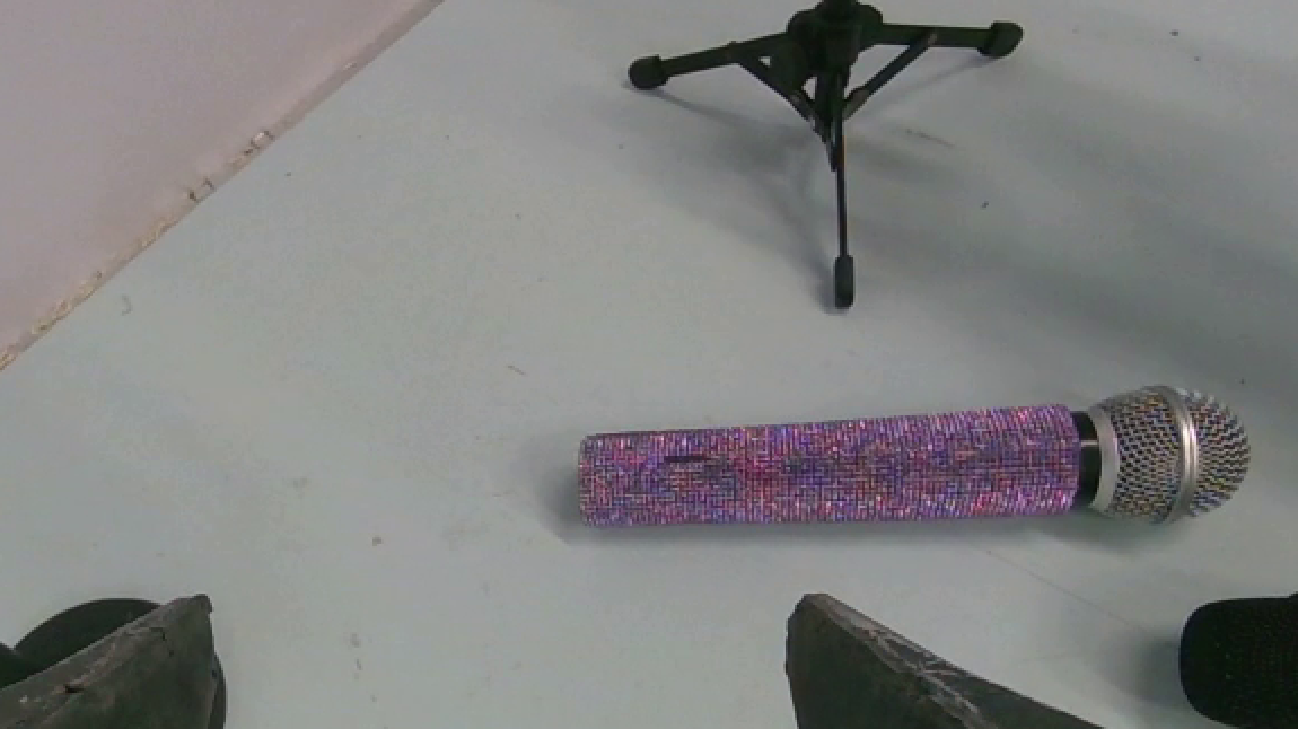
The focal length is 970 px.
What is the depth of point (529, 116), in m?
0.55
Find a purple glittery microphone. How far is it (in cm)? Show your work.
Location: (1138, 457)
Edges: (578, 458), (1247, 455)
Span in the image = √((1247 − 578)² + (458 − 455)²) = 669 px
Real span ≈ 23.5 cm
Distance from the camera = focal length × real span ÷ span in the image = 970 × 23.5 ÷ 669 = 34.1 cm
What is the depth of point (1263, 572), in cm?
35.1
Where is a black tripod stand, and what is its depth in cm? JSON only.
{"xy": [800, 57], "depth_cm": 44.6}
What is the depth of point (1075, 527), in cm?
37.2
